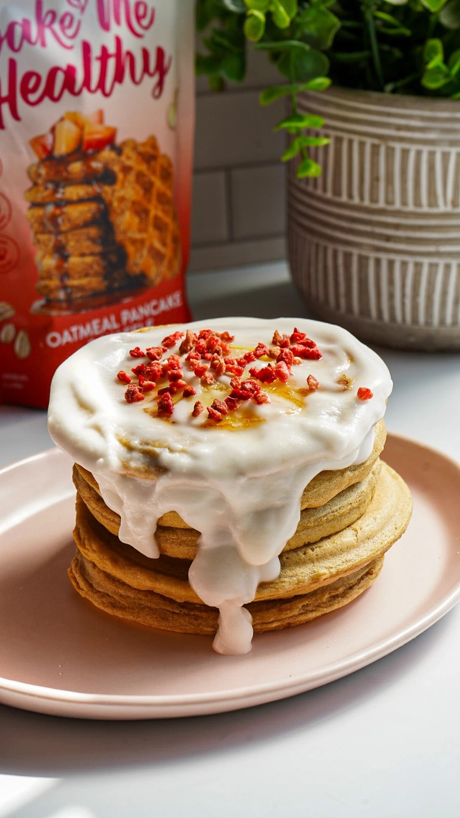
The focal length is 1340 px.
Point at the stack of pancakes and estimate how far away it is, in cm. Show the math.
Pixel: (307, 558)
Opposite edges: (71, 580), (405, 526)
Size in the image = √((405 - 71)² + (580 - 526)²) = 338 px
Actual size ≈ 11.0 cm
Depth = focal length × actual size / size in the image = 1340 × 11.0 / 338 = 43.6 cm
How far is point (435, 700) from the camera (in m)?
0.410
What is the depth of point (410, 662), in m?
0.424
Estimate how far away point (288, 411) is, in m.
0.430
